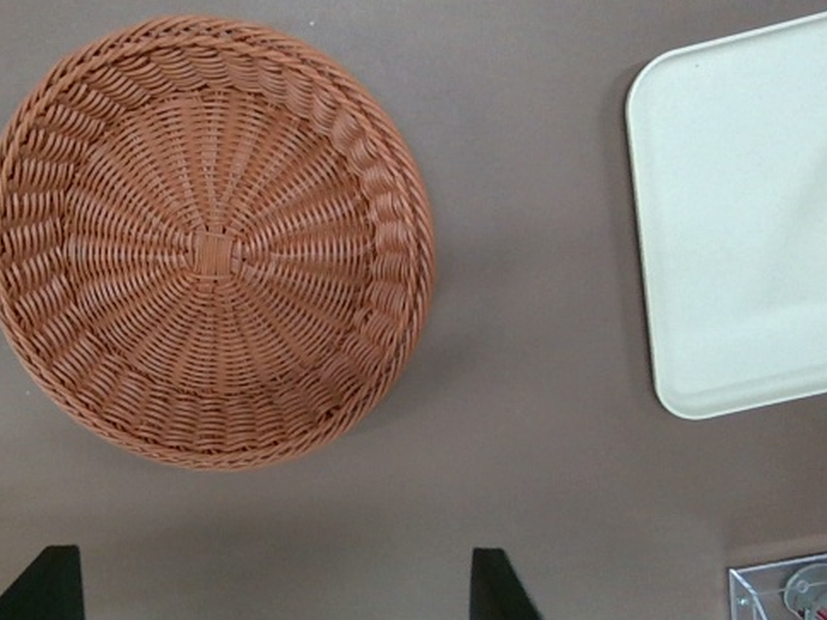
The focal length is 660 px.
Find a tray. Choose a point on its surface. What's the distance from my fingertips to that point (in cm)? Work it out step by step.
Where the fingertips would meet: pixel (281, 557), depth ≈ 16.3 cm
Tray: pixel (745, 234), depth ≈ 46.8 cm
Forward = object depth − fingertip depth = 46.8 − 16.3 = 30.5 cm
Right of the fingertips ≈ 30.7 cm
Down from the fingertips ≈ -13.1 cm
Distance = √(forward² + right² + down²) = √(30.5² + 30.7² + (-13.1)²) = 45.2 cm
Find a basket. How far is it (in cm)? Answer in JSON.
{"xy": [209, 241], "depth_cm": 45.7}
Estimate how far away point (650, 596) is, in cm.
56.1
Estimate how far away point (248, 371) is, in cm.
49.2
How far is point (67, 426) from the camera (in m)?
0.520
